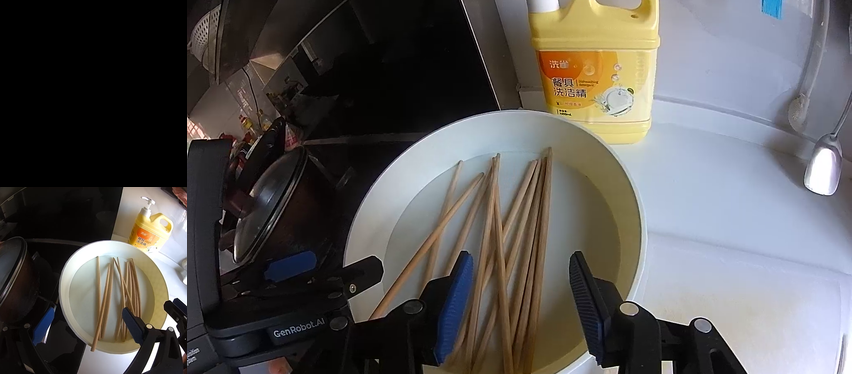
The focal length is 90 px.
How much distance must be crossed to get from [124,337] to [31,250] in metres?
0.479

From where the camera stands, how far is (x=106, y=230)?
26.5cm

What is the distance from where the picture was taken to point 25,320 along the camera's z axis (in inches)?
5.67

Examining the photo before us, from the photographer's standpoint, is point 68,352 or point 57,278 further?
point 57,278

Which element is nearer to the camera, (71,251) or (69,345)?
(69,345)

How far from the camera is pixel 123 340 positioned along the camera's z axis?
0.171m

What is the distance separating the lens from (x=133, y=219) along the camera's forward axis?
0.262 m

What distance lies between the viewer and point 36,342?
0.053 m

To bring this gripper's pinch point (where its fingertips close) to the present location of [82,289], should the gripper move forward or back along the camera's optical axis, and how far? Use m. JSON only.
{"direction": "forward", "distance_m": 0.094}

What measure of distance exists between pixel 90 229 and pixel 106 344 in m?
0.339

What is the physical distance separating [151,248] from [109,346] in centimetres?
33.3

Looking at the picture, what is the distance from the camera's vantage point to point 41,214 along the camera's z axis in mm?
224

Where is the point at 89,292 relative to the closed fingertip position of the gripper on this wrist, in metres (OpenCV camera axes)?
(-0.003, -0.007, 0.092)

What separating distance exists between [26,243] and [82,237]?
0.227 metres

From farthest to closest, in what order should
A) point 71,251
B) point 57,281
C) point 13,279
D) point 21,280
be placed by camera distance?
point 71,251 > point 57,281 > point 21,280 > point 13,279

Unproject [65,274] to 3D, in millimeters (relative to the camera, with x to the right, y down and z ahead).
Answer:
(-62, -14, 185)

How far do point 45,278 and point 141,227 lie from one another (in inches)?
12.90

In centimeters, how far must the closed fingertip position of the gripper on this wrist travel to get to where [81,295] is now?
9.0

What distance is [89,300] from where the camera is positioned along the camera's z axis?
21.3 cm

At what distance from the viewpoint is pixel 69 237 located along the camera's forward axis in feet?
1.037

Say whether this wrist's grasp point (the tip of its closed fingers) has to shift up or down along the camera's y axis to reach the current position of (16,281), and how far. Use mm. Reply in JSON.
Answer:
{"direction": "up", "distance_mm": 38}

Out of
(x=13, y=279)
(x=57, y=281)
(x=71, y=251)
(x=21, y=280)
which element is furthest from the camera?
(x=71, y=251)

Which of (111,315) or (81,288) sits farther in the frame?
(81,288)

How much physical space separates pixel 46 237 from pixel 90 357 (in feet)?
1.573

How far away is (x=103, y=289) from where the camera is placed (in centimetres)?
23.1

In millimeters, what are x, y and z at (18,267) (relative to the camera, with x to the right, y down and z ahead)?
(-107, -20, 91)

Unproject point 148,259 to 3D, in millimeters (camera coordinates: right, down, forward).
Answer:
(177, -67, 239)
